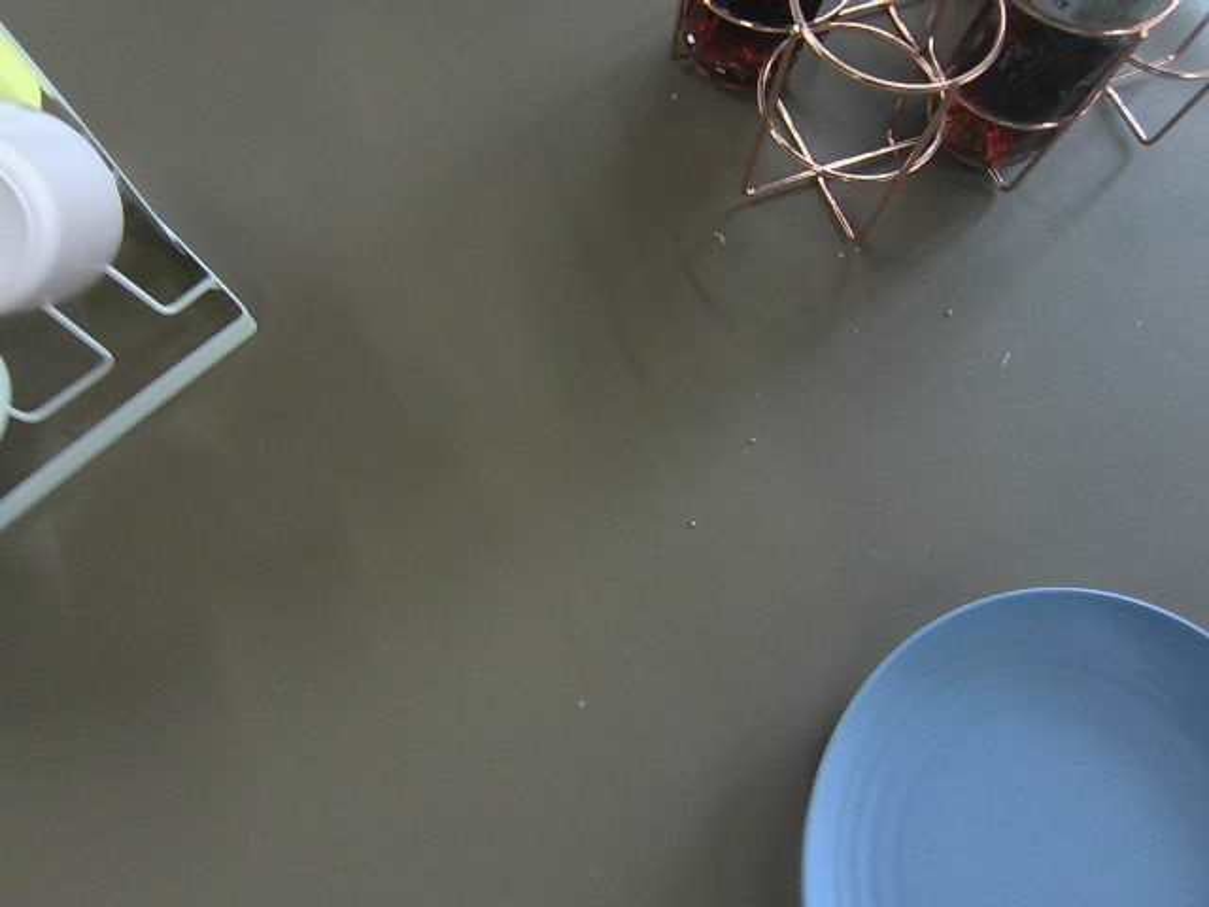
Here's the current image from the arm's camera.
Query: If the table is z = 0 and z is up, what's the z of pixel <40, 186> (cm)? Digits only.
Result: 14.8
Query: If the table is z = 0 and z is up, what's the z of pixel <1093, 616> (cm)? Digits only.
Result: 2.3
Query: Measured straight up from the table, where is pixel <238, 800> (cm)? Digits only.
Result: 0.0
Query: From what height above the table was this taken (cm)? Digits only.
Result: 37.5
